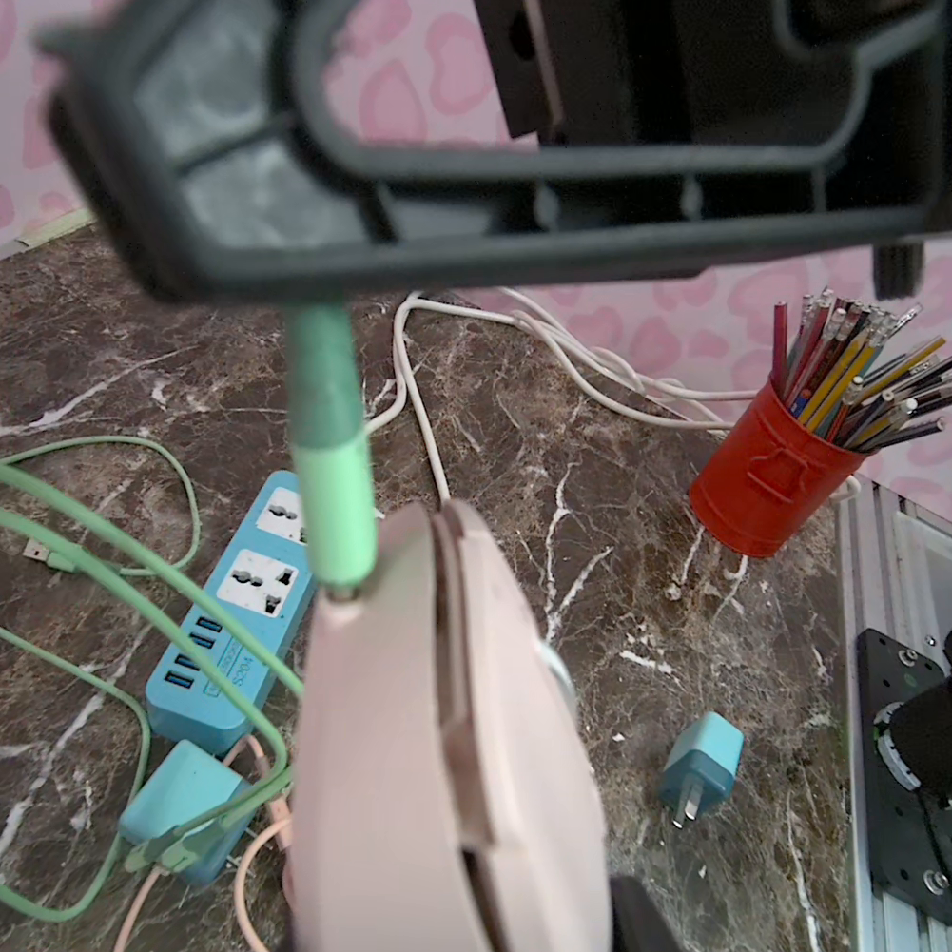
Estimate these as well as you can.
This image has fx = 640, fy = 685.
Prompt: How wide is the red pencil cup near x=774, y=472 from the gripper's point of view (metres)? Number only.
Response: 0.084

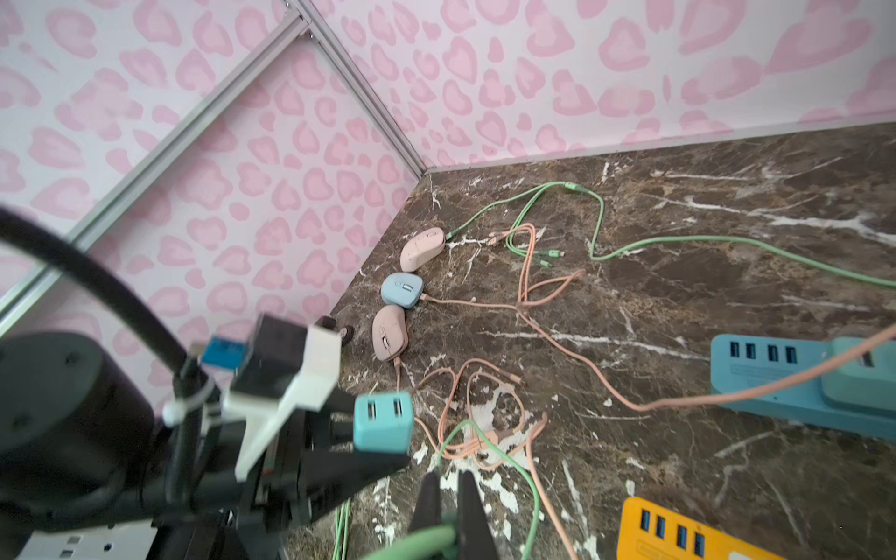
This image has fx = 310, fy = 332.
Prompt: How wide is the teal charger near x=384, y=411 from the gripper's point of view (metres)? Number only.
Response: 0.040

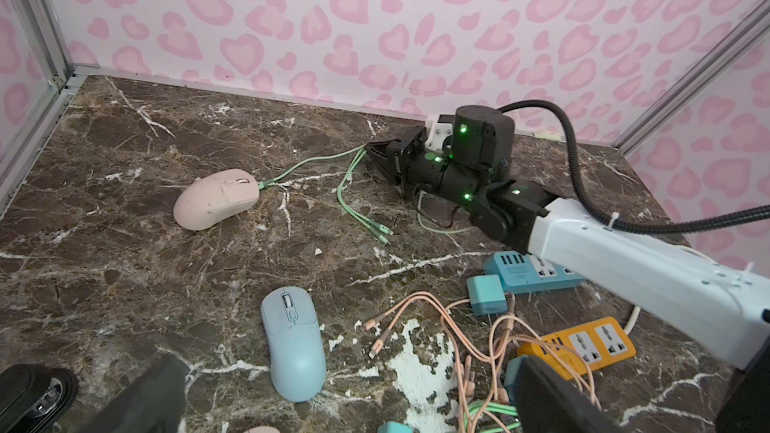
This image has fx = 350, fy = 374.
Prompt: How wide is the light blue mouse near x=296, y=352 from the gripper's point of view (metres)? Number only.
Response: 0.054

